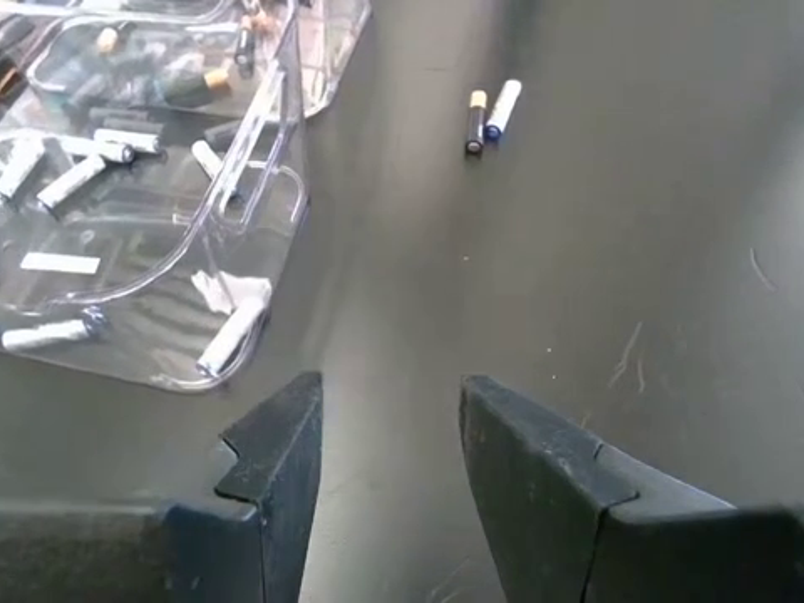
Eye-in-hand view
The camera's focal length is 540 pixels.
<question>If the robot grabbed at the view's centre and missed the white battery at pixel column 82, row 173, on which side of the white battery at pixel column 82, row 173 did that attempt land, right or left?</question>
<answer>Right</answer>
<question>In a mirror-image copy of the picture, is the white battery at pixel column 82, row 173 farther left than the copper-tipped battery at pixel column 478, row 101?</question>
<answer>No</answer>
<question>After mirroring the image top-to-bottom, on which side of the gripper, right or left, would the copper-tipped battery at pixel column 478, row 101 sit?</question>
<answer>Right</answer>
